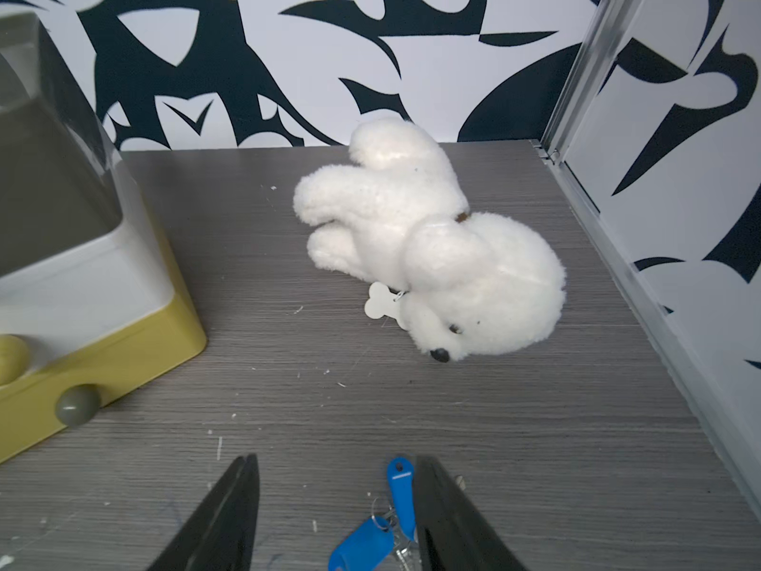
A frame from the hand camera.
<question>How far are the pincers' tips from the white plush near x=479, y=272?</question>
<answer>15.9 centimeters</answer>
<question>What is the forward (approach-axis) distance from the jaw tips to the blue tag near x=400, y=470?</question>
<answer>9.2 centimeters</answer>
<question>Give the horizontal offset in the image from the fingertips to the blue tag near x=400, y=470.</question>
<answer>Right by 4.2 centimeters</answer>
